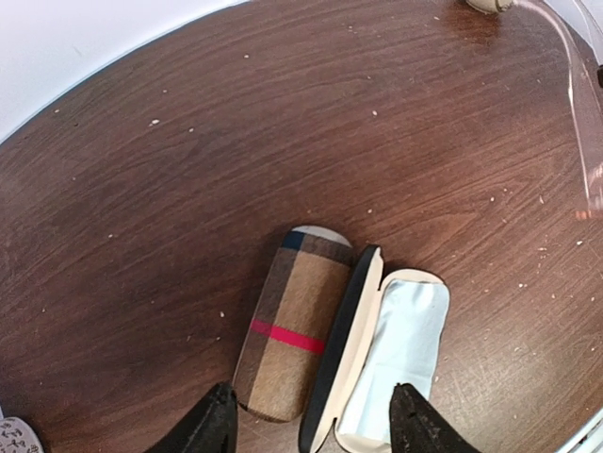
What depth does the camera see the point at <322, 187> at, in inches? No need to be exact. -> 12
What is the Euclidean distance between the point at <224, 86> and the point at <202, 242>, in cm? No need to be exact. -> 19
